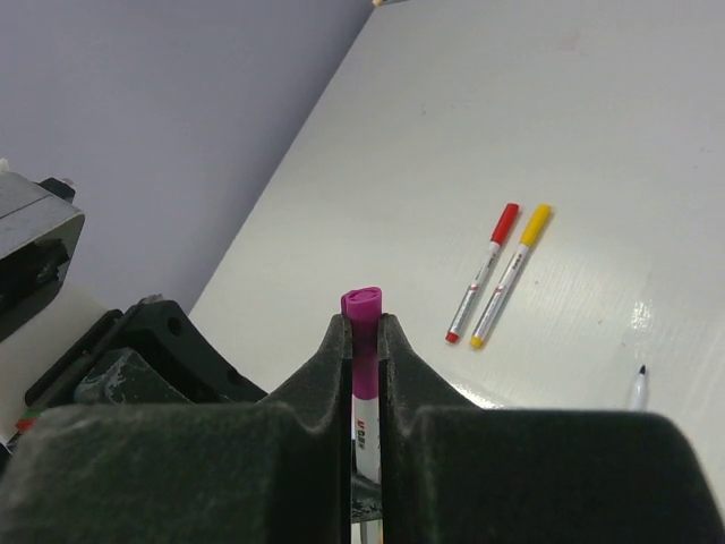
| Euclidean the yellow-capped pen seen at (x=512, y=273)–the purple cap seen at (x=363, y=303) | 28 cm |
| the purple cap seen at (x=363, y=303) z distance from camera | 14 cm |
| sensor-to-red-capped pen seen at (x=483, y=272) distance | 40 cm |
